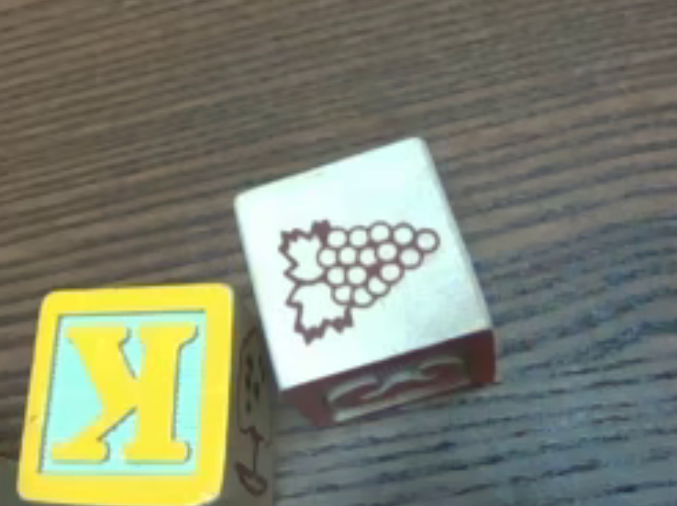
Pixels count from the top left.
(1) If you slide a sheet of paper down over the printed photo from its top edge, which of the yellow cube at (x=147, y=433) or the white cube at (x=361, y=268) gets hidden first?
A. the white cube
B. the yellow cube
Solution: A
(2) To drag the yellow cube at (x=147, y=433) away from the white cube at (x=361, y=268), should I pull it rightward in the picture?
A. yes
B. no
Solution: B
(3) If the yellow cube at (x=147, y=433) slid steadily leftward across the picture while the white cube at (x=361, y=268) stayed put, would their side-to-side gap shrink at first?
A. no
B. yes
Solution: A
